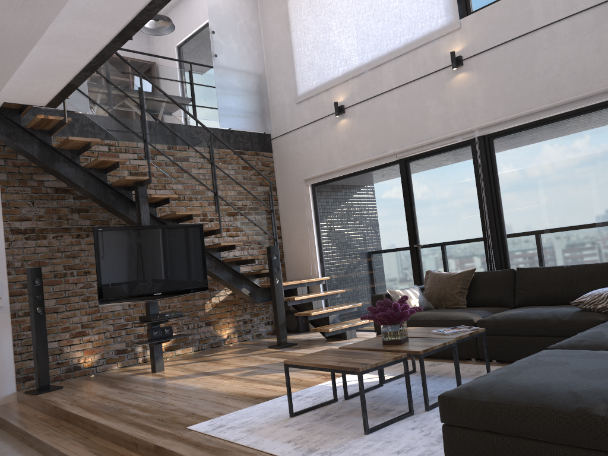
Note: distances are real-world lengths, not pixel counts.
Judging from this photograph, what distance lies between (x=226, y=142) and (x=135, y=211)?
199 cm

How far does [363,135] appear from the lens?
6.57m

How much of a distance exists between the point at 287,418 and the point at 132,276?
2.68 meters

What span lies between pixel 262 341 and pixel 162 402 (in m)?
2.95

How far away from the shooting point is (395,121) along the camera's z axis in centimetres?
620

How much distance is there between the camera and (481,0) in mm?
5403

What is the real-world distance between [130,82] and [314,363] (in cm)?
383

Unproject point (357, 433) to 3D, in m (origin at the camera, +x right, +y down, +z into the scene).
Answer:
(0.28, 1.05, 2.80)

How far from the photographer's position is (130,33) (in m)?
3.66

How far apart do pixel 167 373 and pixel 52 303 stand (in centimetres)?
148

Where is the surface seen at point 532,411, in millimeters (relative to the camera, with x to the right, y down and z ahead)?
(804, 617, 1849)

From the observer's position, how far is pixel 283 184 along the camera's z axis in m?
7.75

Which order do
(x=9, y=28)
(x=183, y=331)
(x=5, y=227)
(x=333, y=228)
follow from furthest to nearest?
(x=333, y=228) → (x=183, y=331) → (x=5, y=227) → (x=9, y=28)

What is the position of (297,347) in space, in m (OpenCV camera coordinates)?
(-0.08, 1.28, 6.06)

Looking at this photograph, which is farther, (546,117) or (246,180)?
(246,180)

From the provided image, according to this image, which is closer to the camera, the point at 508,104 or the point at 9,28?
the point at 9,28

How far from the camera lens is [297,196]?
754cm

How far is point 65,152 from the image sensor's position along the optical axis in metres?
5.35

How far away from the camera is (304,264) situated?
7489mm

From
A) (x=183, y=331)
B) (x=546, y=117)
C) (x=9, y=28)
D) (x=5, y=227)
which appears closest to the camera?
(x=9, y=28)

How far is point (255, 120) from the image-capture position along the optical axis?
25.2 ft

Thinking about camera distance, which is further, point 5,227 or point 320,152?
point 320,152

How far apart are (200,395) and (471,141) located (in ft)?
12.1
